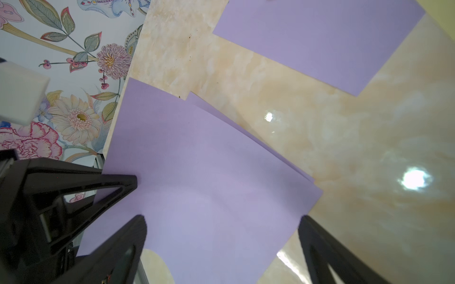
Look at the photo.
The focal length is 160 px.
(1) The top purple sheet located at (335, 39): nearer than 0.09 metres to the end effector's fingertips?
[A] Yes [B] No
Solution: B
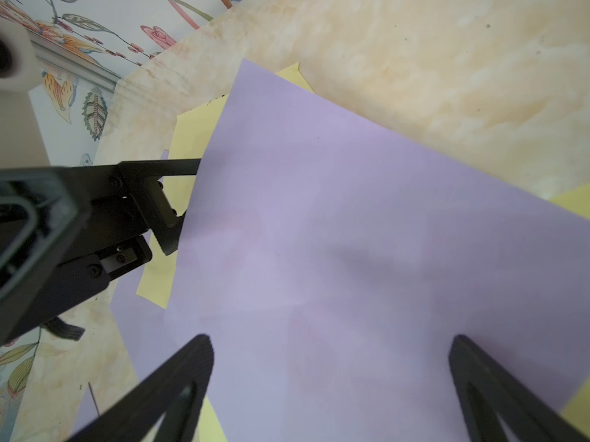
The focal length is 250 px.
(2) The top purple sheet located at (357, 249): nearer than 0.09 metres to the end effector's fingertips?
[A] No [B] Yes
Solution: B
